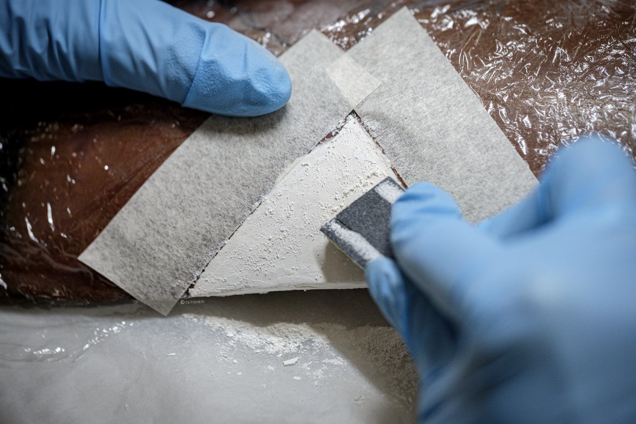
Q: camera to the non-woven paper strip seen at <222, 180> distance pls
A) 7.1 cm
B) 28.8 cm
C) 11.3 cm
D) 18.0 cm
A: C) 11.3 cm
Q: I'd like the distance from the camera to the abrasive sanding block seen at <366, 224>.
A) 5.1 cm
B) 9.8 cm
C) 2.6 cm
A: B) 9.8 cm
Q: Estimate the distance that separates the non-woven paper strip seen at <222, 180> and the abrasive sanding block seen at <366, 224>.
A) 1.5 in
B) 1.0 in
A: A) 1.5 in
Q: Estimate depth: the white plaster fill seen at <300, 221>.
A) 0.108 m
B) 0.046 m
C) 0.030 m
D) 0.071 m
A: A) 0.108 m
